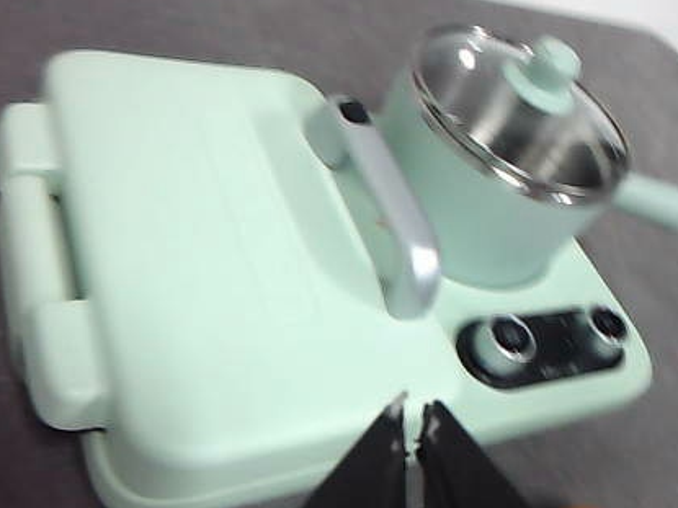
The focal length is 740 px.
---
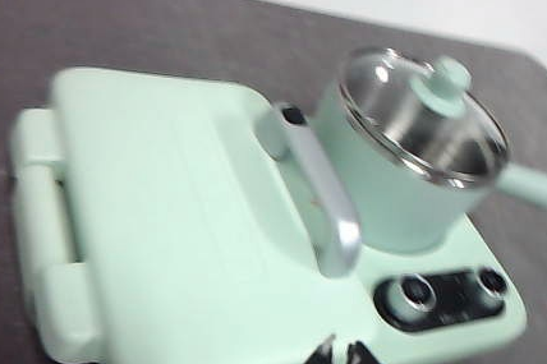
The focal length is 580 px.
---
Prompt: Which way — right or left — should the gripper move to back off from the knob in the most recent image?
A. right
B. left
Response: B. left

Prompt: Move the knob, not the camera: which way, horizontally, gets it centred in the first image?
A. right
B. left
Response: B. left

